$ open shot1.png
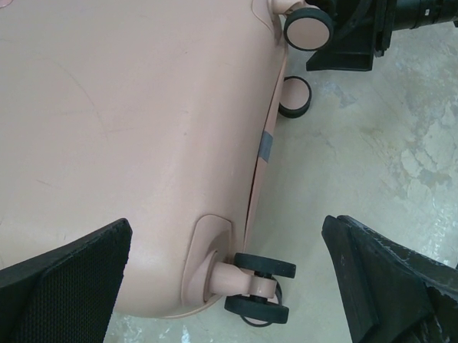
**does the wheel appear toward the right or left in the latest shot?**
Right

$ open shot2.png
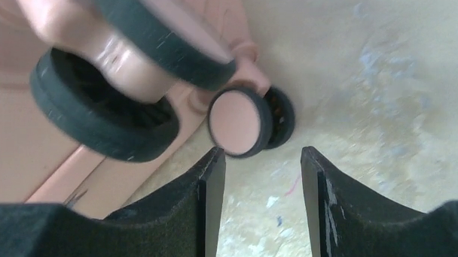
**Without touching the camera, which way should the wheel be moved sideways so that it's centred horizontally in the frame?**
Right

